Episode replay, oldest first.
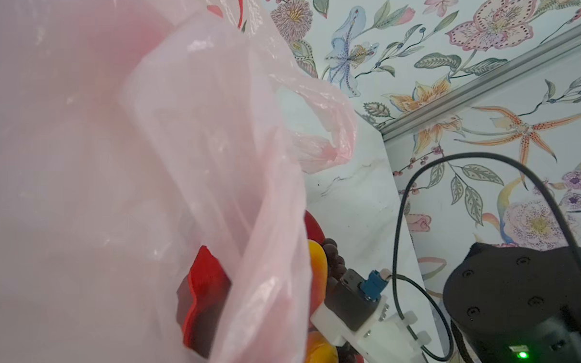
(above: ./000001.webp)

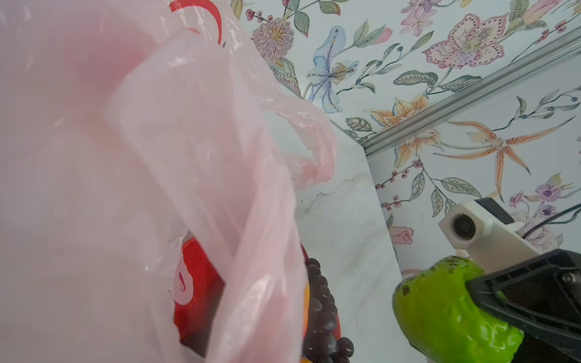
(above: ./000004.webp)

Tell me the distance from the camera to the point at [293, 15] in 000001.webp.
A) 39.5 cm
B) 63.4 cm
B
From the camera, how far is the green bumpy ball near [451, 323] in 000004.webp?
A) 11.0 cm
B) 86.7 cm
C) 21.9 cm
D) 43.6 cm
C
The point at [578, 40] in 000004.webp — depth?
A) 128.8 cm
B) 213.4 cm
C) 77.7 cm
C
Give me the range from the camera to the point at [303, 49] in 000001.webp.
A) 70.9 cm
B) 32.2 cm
A
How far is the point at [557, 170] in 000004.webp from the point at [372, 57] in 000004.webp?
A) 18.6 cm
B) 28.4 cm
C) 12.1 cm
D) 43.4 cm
D
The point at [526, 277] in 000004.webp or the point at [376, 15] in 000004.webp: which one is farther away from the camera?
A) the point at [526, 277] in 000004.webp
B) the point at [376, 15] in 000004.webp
B
